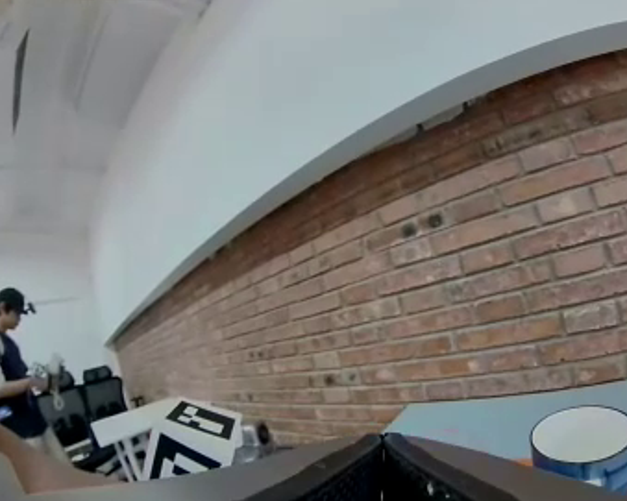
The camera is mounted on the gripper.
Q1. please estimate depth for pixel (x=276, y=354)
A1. 0.994 metres from the camera.

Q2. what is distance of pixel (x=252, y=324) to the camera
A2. Roughly 1.094 metres from the viewpoint.

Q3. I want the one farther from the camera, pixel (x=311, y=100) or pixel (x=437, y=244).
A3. Pixel (x=311, y=100), by depth.

